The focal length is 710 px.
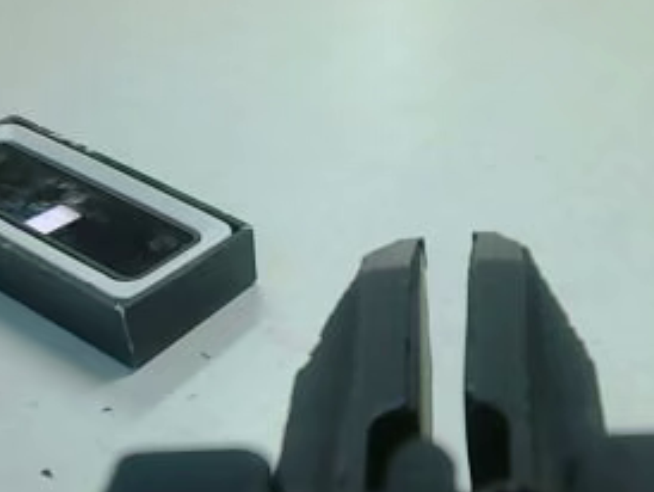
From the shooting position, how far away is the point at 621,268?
0.730 ft

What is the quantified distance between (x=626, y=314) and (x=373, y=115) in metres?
0.145

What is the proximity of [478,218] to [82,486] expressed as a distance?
14.7 cm

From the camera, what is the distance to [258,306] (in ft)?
0.682

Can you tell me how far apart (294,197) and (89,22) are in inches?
7.25

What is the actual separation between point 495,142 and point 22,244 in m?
0.178

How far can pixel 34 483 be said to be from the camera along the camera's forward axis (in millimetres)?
163

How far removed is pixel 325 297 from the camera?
21.0 cm

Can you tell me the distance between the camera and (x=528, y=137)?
296 mm

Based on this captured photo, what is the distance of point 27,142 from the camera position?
243mm

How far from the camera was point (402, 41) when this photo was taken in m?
0.376

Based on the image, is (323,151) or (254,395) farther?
(323,151)

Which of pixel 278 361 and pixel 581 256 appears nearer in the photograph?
pixel 278 361

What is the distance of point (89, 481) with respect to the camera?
0.163 m

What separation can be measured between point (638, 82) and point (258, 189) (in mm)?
214

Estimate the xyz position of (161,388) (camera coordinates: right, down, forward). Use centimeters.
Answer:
(-4.1, 3.6, 18.4)

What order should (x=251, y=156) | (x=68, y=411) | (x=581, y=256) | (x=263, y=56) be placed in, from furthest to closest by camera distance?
(x=263, y=56), (x=251, y=156), (x=581, y=256), (x=68, y=411)

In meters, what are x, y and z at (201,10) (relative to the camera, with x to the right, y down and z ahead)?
(-0.064, -0.124, 0.397)

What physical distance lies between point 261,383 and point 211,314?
0.031 meters

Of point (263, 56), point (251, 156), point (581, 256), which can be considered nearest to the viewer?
point (581, 256)

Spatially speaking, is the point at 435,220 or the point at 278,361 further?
the point at 435,220

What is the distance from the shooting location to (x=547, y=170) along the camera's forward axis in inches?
10.73

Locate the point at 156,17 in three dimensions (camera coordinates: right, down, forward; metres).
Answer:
(-0.084, -0.115, 0.383)
